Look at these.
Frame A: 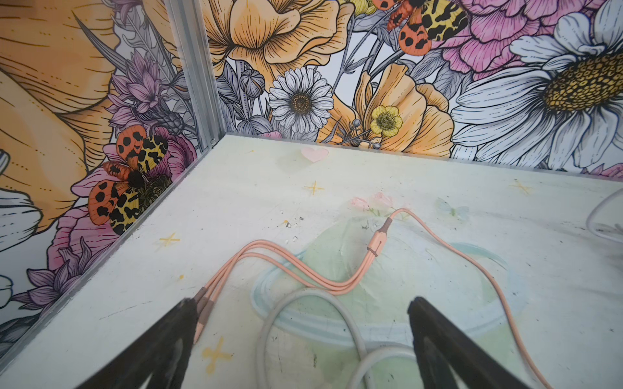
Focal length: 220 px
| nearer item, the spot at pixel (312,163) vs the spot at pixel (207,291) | The spot at pixel (207,291) |
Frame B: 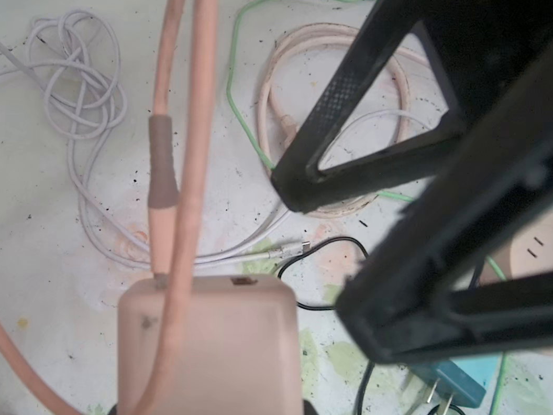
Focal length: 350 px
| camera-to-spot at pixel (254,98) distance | 0.318 metres |
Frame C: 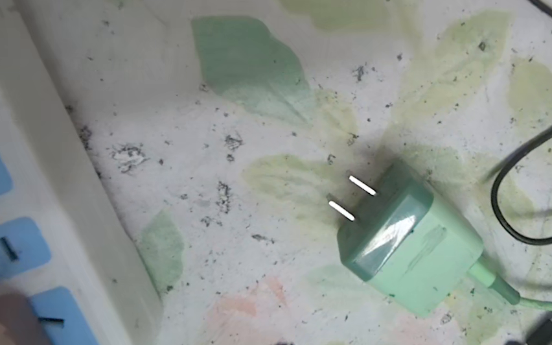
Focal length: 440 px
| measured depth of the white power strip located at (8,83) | 0.154 metres |
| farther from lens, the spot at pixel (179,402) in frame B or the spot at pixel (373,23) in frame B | The spot at pixel (373,23) in frame B |
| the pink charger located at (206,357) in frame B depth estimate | 0.071 metres |
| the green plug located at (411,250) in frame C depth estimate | 0.161 metres |
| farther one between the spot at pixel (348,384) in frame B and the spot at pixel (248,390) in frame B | The spot at pixel (348,384) in frame B |
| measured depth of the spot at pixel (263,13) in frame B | 0.353 metres |
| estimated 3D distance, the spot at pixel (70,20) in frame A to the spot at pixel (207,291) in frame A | 0.297 metres |
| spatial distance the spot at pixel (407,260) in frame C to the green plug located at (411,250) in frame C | 0.004 metres |
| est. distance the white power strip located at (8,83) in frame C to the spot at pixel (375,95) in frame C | 0.116 metres |
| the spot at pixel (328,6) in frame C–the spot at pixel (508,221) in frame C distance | 0.120 metres |
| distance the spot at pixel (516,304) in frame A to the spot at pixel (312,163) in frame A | 0.295 metres |
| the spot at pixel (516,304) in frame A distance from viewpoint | 0.210 metres |
